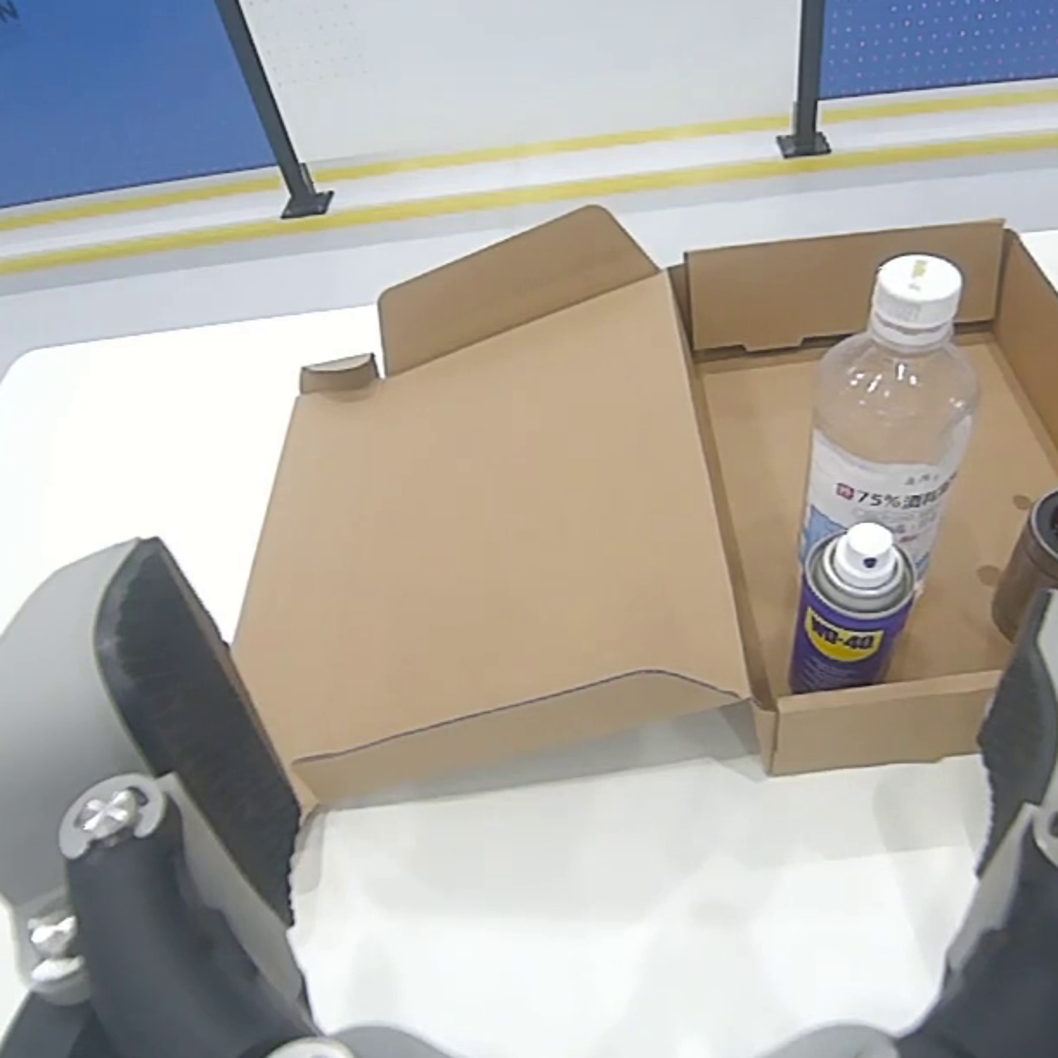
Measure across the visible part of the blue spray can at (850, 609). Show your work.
Real size ≈ 4.2 cm
Endpoints: (798, 603), (908, 617)
Size in the image = √((908 - 798)² + (617 - 603)²) = 111 px
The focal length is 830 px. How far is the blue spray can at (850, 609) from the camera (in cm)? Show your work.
Depth = focal length · real size / size in the image = 830 · 4.2 / 111 = 31.4 cm
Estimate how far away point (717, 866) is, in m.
0.356
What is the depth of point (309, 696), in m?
0.412
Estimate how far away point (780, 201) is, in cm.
220.0
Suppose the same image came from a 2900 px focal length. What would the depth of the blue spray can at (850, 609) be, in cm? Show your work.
Depth = focal length · real size / size in the image = 2900 · 4.2 / 111 = 109.7 cm
